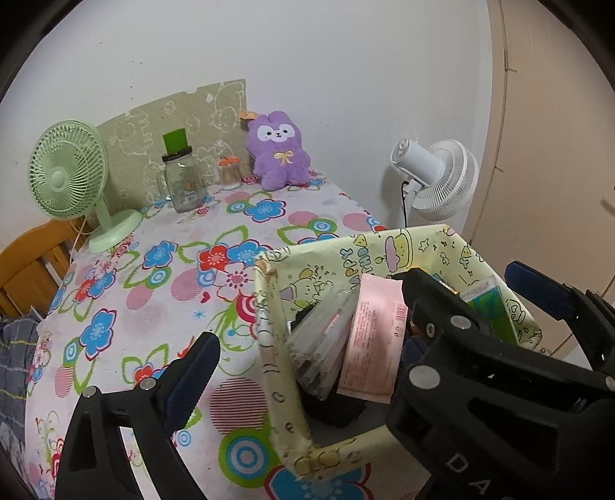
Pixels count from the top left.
**Question:** Tell me the distance from the camera to pixel column 426, row 214.
[1] 47.7 cm [2] 67.3 cm
**Answer:** [2]

**Question:** Estimate the distance between the camera and pixel column 224, row 357.
[1] 22.4 cm [2] 11.5 cm [3] 43.5 cm
**Answer:** [1]

**Question:** how far is pixel column 250, row 462 from pixel column 216, row 121 in real life
[1] 119.1 cm [2] 68.0 cm
**Answer:** [2]

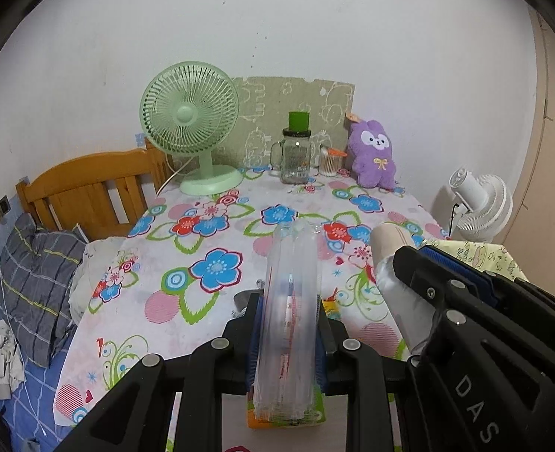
**Question:** Tell me the distance from the camera to pixel column 268, row 353.
[1] 8.5 cm [2] 4.3 cm
**Answer:** [1]

**Question:** Estimate the distance between the camera and pixel column 225, row 185.
[1] 33.9 cm [2] 57.6 cm [3] 20.0 cm
**Answer:** [2]

**Question:** how far is pixel column 126, row 94 from pixel column 130, row 135 in real life
[1] 3.8 cm [2] 7.4 cm [3] 28.8 cm [4] 14.6 cm
**Answer:** [4]

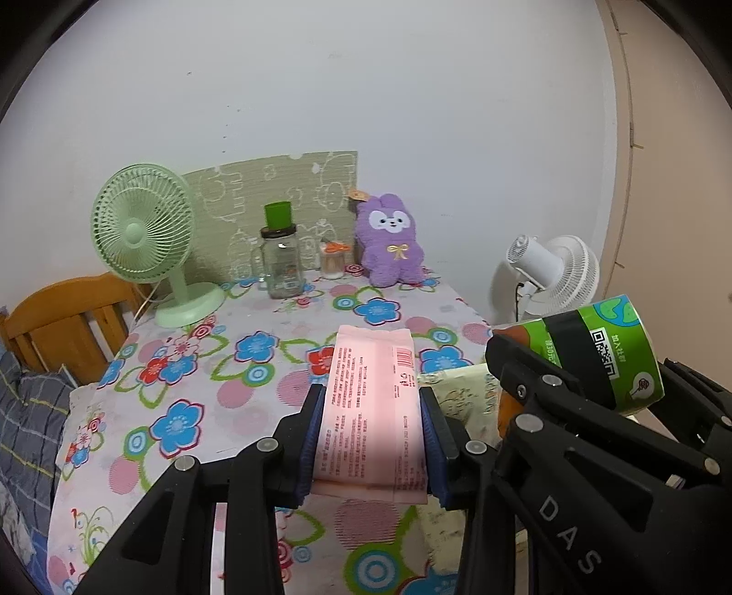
**Question:** Tell me the distance from the camera to pixel column 456, row 166.
[1] 63.5 cm [2] 35.9 cm [3] 20.3 cm
**Answer:** [1]

**Question:** Estimate the distance between the camera and pixel column 562, row 392.
[1] 6.6 cm [2] 3.4 cm
**Answer:** [1]

**Question:** how far is pixel column 255, row 499 from pixel column 413, row 304 in real life
[1] 49.6 cm [2] 69.9 cm
**Answer:** [1]

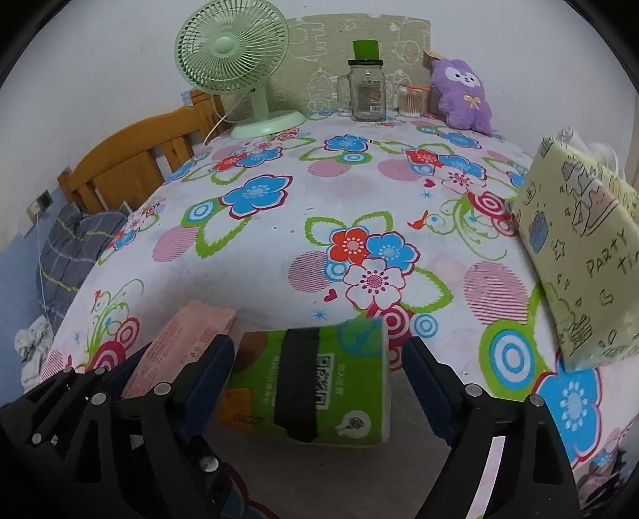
**Question:** Tell me the distance from the camera to pixel column 501, row 306.
[1] 112.7 cm [2] 55.5 cm [3] 27.3 cm [4] 13.4 cm
**Answer:** [4]

**Question:** Estimate the distance between the camera and pixel column 296, row 287.
[1] 16.8 cm [2] 29.0 cm
**Answer:** [1]

**Question:** how far is pixel column 501, row 306 from pixel column 292, row 341 in real life
[1] 6.5 cm [2] 3.0 cm [3] 14.1 cm [4] 1.4 cm
**Answer:** [3]

